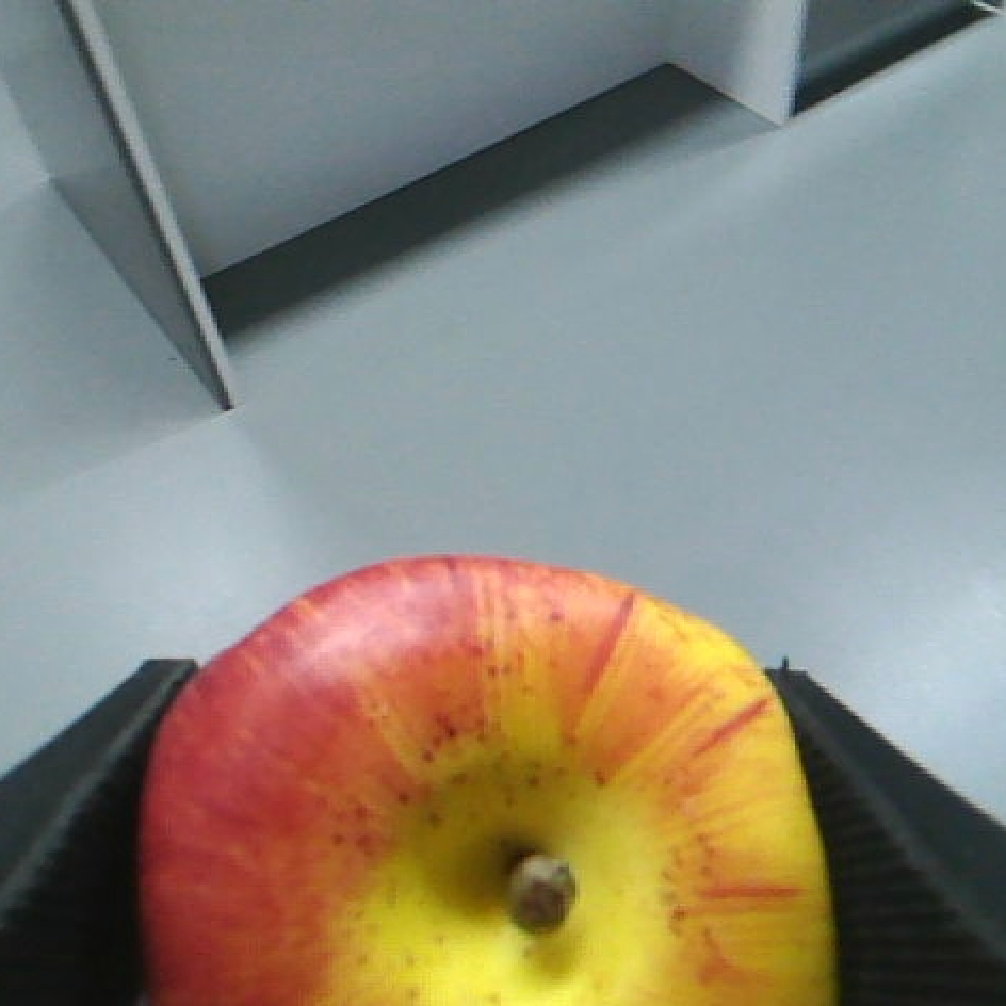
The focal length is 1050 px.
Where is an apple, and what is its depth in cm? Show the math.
Location: (480, 789)
Endpoints: (145, 789), (806, 789)
Span in the image = 806 - 145 = 661 px
Actual span ≈ 6.2 cm
Distance from the camera = focal length · actual span / span in the image = 1050 · 6.2 / 661 = 9.8 cm
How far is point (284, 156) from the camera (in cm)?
175.4
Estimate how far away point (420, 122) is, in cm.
187.8
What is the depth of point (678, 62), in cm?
215.1
